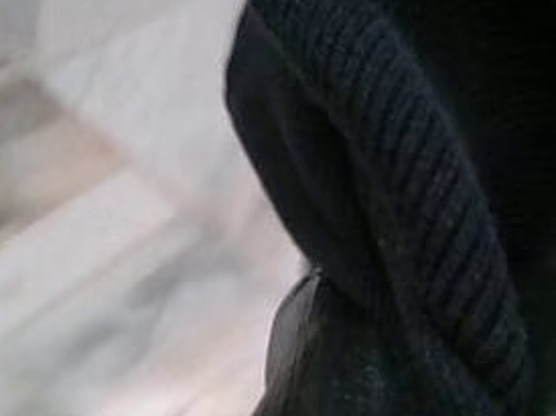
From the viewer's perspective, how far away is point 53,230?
105.7 centimetres

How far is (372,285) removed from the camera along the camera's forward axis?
0.065 meters

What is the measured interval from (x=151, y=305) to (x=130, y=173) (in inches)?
7.59

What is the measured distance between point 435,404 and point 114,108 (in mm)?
1119

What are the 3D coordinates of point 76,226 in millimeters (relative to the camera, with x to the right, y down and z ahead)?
(-248, 24, 1053)

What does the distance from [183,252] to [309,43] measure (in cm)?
95.4

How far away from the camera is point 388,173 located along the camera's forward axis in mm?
60

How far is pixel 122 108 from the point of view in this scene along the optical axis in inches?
44.86

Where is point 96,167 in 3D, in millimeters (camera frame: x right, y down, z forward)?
(-232, -51, 1096)

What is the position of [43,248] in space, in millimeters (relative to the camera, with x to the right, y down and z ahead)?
(-286, 51, 1045)

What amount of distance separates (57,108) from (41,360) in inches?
14.43

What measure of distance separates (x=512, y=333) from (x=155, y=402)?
0.896m

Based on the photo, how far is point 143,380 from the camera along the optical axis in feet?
3.059

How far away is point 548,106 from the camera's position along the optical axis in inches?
2.70

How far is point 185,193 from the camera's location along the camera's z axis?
1.049m

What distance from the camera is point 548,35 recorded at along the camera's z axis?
6.6cm

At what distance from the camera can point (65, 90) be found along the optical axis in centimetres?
117.6
